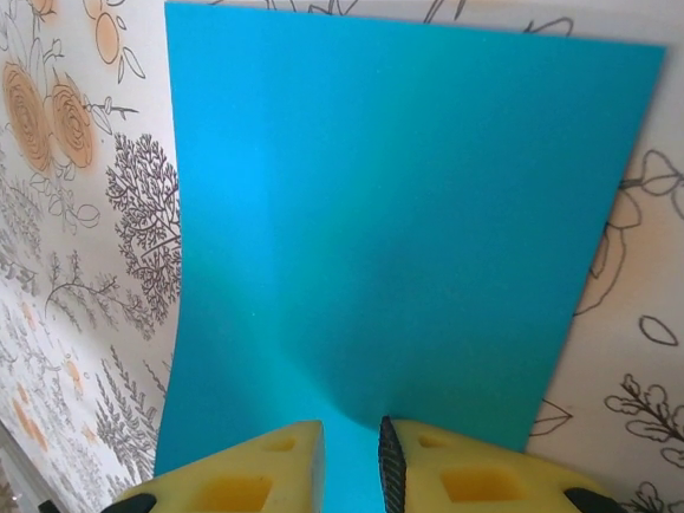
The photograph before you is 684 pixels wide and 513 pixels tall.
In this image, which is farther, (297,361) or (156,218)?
(156,218)

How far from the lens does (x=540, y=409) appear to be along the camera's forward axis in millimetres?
68

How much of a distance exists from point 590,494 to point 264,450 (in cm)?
4.8

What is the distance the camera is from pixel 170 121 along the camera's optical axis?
0.11 metres

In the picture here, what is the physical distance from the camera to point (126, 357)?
0.592 feet

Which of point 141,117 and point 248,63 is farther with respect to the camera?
point 141,117

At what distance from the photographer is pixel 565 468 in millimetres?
67

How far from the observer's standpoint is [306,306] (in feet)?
0.32

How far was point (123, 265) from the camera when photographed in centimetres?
15.6

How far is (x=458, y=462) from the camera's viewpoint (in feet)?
0.23

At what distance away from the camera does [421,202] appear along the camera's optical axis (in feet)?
0.23

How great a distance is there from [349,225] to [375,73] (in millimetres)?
25

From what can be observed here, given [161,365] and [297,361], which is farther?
[161,365]

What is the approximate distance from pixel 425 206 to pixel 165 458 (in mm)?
153

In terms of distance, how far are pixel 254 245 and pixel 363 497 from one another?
0.203 ft

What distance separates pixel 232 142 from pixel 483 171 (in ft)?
0.18

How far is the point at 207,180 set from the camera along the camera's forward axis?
10.7 cm

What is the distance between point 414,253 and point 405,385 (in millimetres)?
26

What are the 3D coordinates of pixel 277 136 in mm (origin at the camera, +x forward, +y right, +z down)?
(88, -12, -23)

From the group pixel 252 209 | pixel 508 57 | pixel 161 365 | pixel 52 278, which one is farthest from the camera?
pixel 52 278

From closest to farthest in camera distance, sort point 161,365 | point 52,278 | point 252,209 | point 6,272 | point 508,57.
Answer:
point 508,57
point 252,209
point 161,365
point 52,278
point 6,272

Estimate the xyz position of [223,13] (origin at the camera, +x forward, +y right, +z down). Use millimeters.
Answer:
(88, -22, -46)

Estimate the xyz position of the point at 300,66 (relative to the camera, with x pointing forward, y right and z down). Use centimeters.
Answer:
(7.9, -0.7, -3.2)
